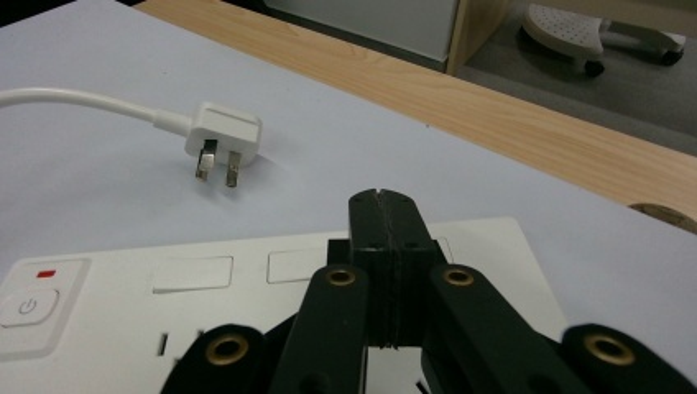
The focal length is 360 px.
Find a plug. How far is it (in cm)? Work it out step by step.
Location: (224, 138)
Edge pixels: (187, 136), (253, 155)
Size in the image = √((253 - 187)² + (155 - 136)²) = 69 px
Real size ≈ 3.4 cm
Distance = focal length · real size / size in the image = 360 · 3.4 / 69 = 17.7 cm
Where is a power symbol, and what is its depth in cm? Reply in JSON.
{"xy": [27, 306], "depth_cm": 13.2}
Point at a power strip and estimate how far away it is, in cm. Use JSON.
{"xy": [107, 312], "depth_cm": 13.1}
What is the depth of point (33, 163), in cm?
22.1
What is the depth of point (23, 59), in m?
0.306
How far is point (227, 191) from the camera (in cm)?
20.3
